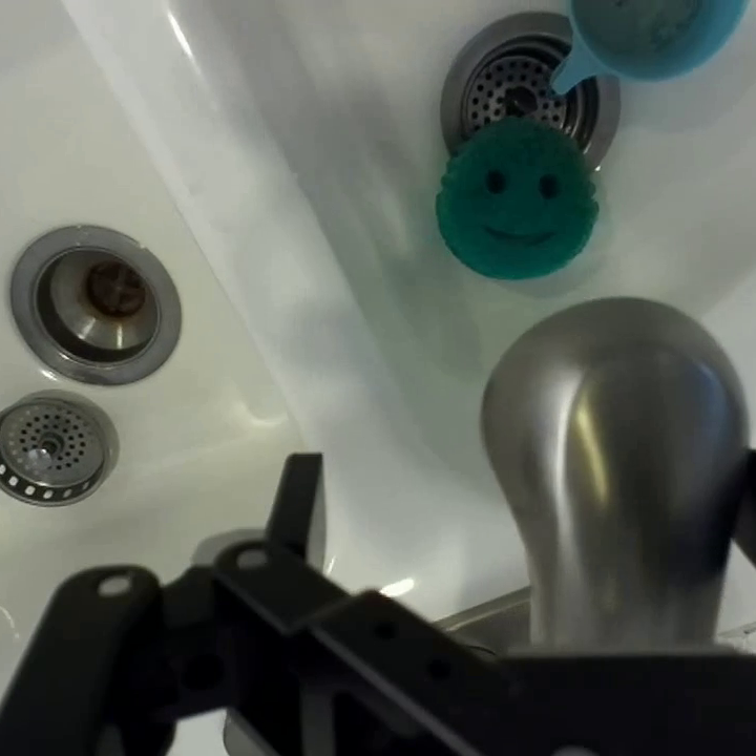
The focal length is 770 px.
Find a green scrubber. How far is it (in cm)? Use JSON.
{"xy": [515, 195], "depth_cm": 47.5}
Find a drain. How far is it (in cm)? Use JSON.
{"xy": [496, 87], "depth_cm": 48.1}
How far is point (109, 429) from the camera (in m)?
0.558
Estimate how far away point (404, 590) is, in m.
0.390
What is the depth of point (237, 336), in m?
0.539
